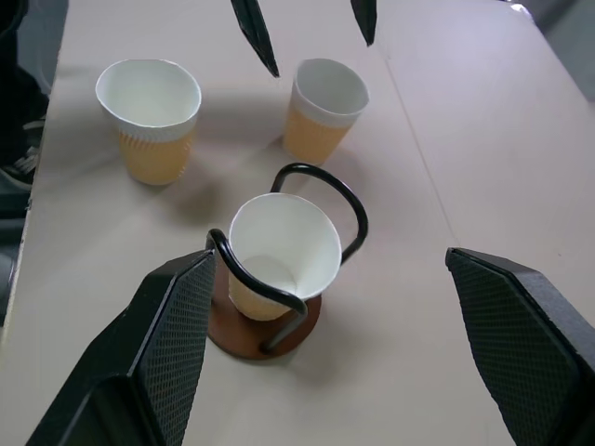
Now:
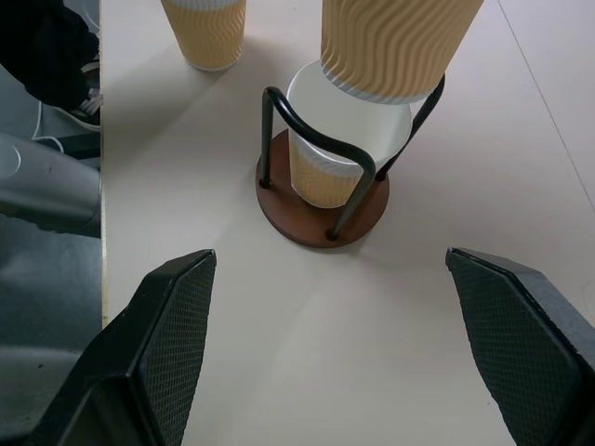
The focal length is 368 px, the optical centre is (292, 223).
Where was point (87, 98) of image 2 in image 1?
[25, 156]
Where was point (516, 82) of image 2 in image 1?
[432, 205]
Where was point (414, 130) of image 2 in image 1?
[344, 259]
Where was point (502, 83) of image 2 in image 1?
[421, 205]
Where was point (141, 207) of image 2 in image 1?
[71, 309]
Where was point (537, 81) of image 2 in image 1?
[449, 205]
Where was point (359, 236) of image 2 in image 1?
[290, 347]
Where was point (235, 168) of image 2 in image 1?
hidden
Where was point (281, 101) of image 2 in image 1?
[222, 244]
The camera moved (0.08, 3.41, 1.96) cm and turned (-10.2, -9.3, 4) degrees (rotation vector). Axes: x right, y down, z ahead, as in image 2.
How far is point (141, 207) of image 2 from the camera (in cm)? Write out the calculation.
In image 1: (71, 309)
Lens distortion: small
With the camera's turn undone = (71, 309) rotated by (10.2, 9.3, -4) degrees = (154, 250)
Parallax in y = 250 − 207 = 43 px
Pixels from centre = 250 − 223 = 27 px
Depth = (focal length × move down − pixels from centre × move ahead) ÷ parallax = (368 × 3.41 − 27 × 1.96) ÷ 43 = (1254.88 − 52.92) ÷ 43 = 1201.96 ÷ 43 = 28.0 cm
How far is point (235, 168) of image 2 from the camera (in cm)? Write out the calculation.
In image 1: hidden, so can't triangulate
Estimated depth ≈ 29.2 cm
